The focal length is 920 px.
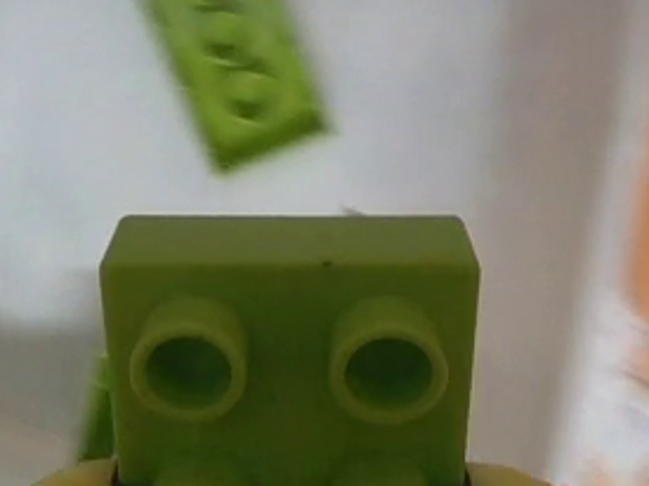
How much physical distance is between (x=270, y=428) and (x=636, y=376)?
19.4 cm

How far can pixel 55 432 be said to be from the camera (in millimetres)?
240

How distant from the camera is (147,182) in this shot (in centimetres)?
23.6

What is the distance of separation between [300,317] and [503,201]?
0.17 metres

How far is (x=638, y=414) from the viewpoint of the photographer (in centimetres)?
25.4

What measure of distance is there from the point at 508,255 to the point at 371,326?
6.64 inches

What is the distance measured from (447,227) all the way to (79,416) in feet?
0.59

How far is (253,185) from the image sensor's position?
238 mm

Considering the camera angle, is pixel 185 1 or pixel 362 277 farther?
pixel 185 1

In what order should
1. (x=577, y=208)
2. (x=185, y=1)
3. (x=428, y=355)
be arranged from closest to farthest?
(x=428, y=355)
(x=577, y=208)
(x=185, y=1)

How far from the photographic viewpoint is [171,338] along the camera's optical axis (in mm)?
78

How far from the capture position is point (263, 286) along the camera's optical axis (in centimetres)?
7.7

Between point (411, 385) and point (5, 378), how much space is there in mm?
184

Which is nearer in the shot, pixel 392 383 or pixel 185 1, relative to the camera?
pixel 392 383

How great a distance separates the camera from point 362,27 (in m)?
0.24

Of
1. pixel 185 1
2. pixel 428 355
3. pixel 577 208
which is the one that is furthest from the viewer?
pixel 185 1

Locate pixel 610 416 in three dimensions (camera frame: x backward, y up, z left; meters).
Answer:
(-0.254, -0.046, -0.076)

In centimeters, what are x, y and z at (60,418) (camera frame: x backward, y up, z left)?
(-24.0, -4.6, 6.9)

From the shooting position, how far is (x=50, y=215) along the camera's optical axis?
0.770 feet

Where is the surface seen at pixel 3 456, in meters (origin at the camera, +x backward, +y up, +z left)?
(-0.240, -0.056, 0.085)

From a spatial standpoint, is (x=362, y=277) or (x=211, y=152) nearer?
(x=362, y=277)

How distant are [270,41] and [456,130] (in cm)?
5.4

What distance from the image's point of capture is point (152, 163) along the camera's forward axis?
0.773ft
